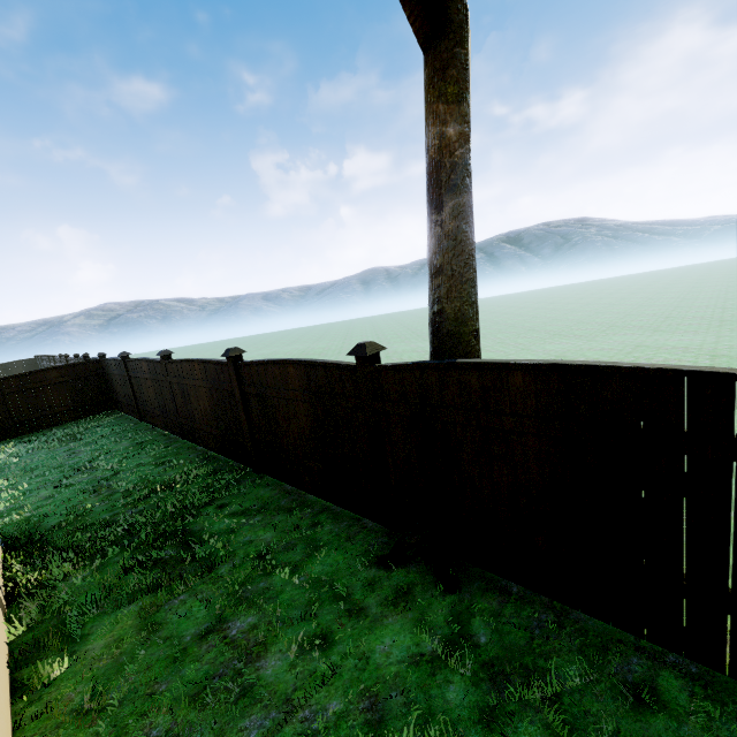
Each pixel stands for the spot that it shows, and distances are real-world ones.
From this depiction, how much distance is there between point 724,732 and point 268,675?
9.62 feet

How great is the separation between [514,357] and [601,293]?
27044 mm

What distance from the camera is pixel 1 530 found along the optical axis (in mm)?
5867

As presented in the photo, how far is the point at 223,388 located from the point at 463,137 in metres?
5.41

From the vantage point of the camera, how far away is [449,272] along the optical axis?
356 centimetres

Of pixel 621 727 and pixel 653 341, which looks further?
pixel 653 341

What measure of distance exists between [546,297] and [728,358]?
1255 inches

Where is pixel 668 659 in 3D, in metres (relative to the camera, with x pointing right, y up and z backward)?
(2.06, -2.00, -2.53)

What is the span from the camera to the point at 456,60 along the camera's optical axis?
3305 mm

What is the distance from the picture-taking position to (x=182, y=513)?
18.3 ft

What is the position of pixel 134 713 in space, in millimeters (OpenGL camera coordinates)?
(-1746, -2570, -2746)

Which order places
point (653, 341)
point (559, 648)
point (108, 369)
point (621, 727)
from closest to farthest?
point (621, 727) < point (559, 648) < point (653, 341) < point (108, 369)

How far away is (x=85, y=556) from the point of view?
482 centimetres

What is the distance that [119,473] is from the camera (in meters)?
7.58

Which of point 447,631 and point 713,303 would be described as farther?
point 713,303

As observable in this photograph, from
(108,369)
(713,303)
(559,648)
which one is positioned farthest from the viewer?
(713,303)

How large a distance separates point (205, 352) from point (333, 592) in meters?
37.6

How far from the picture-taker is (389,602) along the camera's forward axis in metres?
3.35

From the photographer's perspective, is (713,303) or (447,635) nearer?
(447,635)

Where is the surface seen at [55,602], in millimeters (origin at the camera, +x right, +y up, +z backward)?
(-3309, -2480, -3900)

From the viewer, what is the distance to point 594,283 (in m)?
47.5

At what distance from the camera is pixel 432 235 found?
361 cm

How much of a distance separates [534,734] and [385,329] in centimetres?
2987
